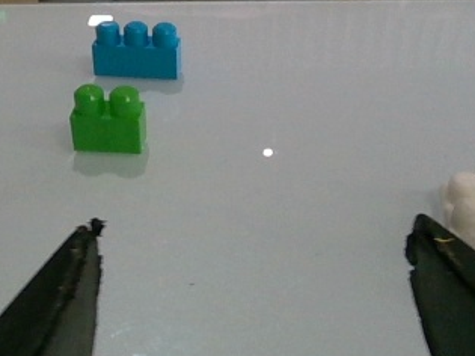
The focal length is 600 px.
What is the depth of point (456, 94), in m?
0.653
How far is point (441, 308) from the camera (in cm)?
8.8
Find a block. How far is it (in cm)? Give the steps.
Location: (133, 53)
Edge pixels: (92, 47), (180, 51)
Apparent size = sqrt((180 - 92)^2 + (51 - 47)^2) = 88 px
Real size ≈ 9.7 cm
Depth = focal length * real size / apparent size = 600 * 9.7 / 88 = 66.1 cm
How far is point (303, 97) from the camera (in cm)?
64.8
